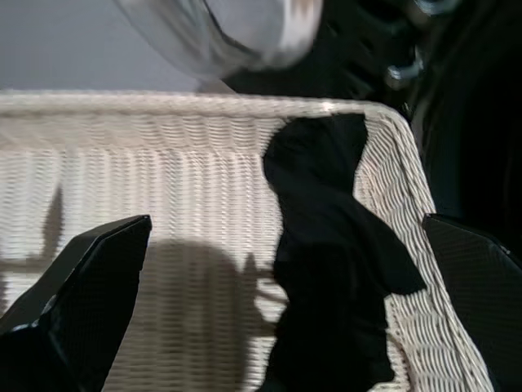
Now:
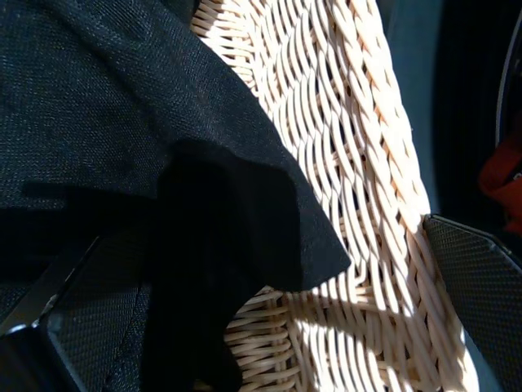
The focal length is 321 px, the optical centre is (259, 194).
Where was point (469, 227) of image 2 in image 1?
on the gripper
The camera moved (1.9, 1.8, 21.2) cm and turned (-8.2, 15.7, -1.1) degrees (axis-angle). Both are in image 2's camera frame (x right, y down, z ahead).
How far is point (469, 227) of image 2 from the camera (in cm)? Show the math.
Same point in image 1: it moves with the camera, so can't triangulate
Depth ~ 8.3 cm
